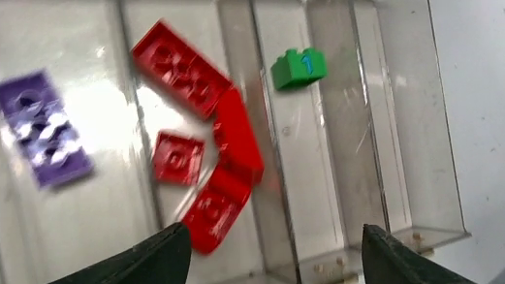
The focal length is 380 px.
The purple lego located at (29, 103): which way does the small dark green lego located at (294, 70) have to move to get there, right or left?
left
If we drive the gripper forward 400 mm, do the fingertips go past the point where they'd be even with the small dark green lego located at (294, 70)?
yes
